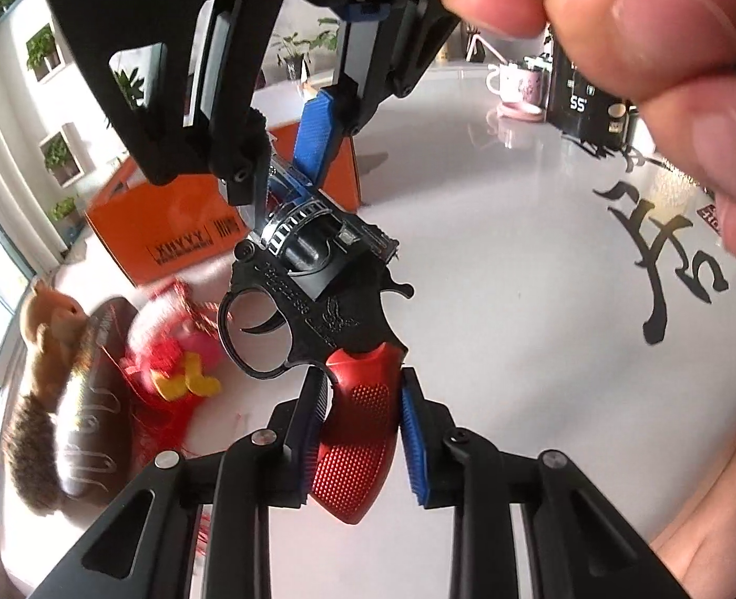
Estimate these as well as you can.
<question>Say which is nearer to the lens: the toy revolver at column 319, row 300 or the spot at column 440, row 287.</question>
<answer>The toy revolver at column 319, row 300.</answer>
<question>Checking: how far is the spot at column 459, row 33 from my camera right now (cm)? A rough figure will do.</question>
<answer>130 cm.</answer>
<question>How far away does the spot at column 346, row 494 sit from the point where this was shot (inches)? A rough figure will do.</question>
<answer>4 in.</answer>
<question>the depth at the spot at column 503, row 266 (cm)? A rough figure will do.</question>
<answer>25 cm.</answer>
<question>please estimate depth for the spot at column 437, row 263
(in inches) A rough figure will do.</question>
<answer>10 in.</answer>
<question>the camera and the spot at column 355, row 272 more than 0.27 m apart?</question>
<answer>Nope.</answer>
